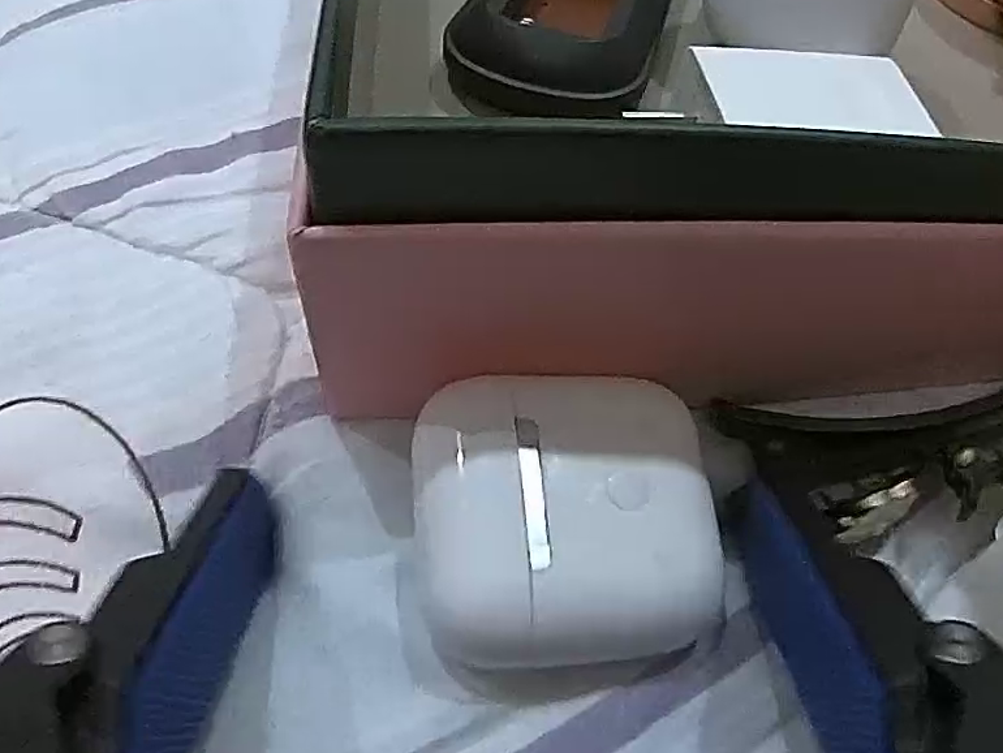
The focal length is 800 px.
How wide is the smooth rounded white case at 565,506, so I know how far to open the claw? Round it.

4 cm

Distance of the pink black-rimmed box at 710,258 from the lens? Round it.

10 cm

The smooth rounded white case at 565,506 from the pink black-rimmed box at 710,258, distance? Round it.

4 cm

